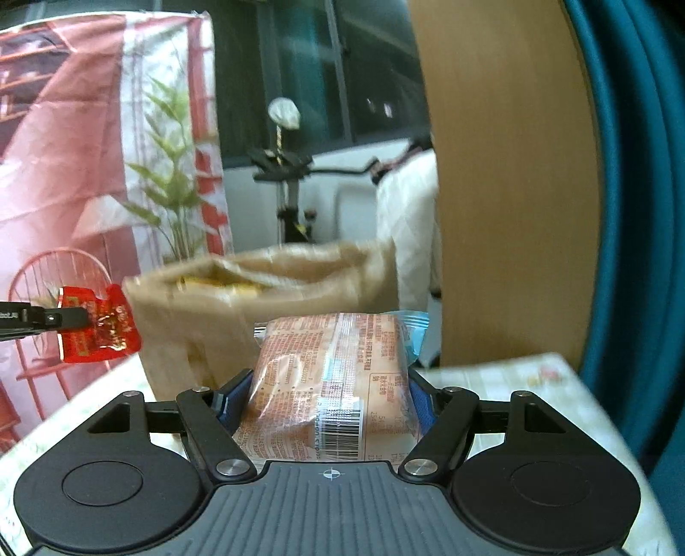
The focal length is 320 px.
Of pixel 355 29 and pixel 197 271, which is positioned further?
pixel 355 29

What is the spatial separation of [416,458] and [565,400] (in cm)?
44.8

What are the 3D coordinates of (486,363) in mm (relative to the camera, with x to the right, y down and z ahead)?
(333, 135, 619)

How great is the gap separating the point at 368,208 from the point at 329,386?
138.9cm

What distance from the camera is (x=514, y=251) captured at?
51.6cm

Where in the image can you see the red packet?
(99, 327)

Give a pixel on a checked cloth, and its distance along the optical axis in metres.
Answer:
(505,377), 0.447 metres

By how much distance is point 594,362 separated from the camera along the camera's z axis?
0.414m

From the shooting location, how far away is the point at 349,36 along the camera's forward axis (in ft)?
4.284

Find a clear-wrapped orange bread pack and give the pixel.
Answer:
[338,377]

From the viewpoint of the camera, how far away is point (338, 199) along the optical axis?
149.1 cm

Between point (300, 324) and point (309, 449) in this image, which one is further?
point (300, 324)

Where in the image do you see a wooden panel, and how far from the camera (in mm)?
[514,172], 467 mm

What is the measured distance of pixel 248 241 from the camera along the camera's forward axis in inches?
64.72

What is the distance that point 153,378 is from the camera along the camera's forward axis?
0.356 meters

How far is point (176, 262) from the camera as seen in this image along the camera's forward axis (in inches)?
42.52

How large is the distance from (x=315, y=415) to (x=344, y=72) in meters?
1.823

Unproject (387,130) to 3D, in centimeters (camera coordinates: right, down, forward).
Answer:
(27.8, -83.1, 139.8)

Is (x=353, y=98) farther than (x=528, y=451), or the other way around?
(x=353, y=98)

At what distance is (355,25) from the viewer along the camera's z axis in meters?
1.246

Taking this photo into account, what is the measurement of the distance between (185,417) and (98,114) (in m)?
1.208
